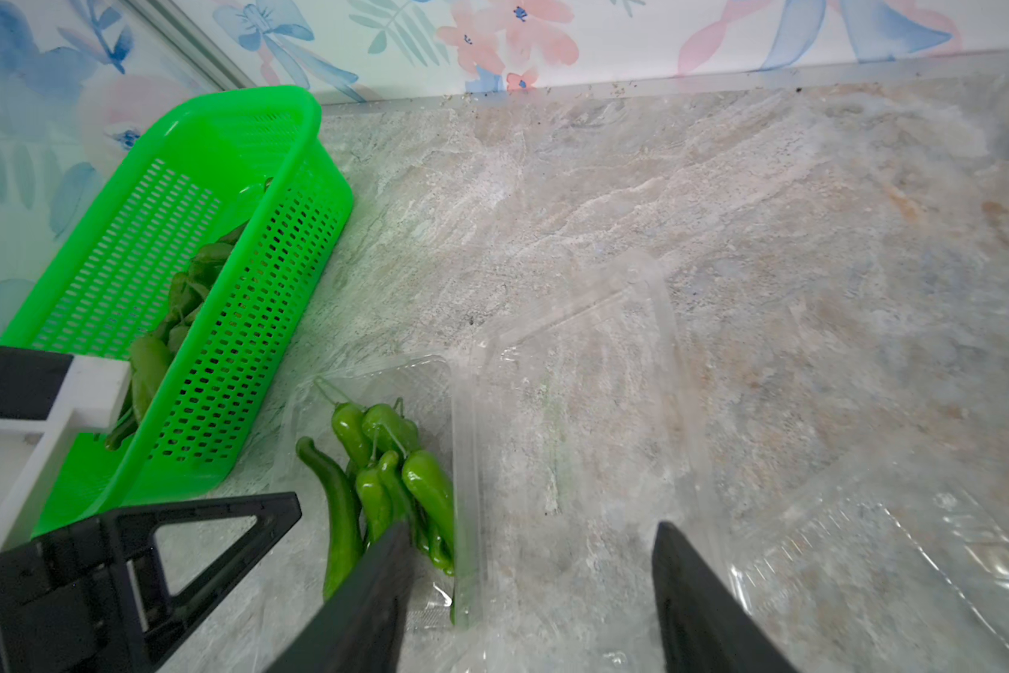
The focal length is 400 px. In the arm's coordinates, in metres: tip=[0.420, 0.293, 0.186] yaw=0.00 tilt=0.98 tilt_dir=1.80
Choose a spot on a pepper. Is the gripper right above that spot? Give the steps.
Pepper: pixel (345, 549)
Going straight down, the gripper lands at: (629, 540)
Error right in the image ≈ -0.172 m
Error up in the image ≈ -0.006 m
Image right, in the arm's axes = (cos(yaw), sin(yaw)) = (cos(0.00), sin(0.00)) = (1.000, 0.000)
Image up, in the arm's axes = (-sin(yaw), cos(yaw)) = (0.000, 1.000)
Move = error right * image right + error up * image up = -0.172 * (1.000, 0.000) + (-0.006) * (0.000, 1.000) = (-0.172, -0.006) m
New position = tip + move = (0.420, 0.293) + (-0.172, -0.006) = (0.248, 0.287) m
Distance to move = sqrt((-0.172)^2 + (-0.006)^2) = 0.172 m
Lined up (within 0.02 m)? 0.172 >= 0.02, so no
